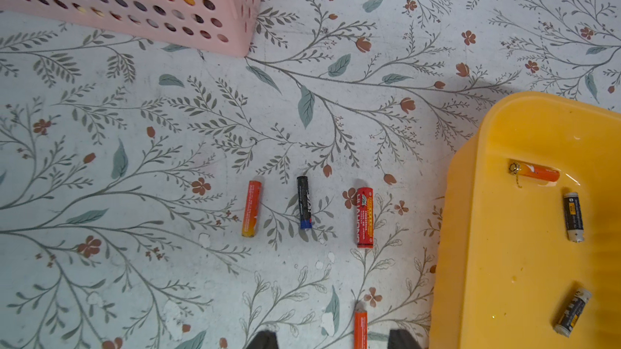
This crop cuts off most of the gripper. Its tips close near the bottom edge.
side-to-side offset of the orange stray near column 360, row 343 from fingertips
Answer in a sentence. Centering the tool tip on the orange stray near column 360, row 343 calls for a sideways translation of 0.016 m right.
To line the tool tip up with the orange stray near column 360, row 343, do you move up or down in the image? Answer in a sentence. In the wrist camera image, pointing straight at the orange stray near column 360, row 343 requires the gripper to move down.
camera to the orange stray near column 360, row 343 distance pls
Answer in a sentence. The distance from the camera to the orange stray near column 360, row 343 is 0.188 m.
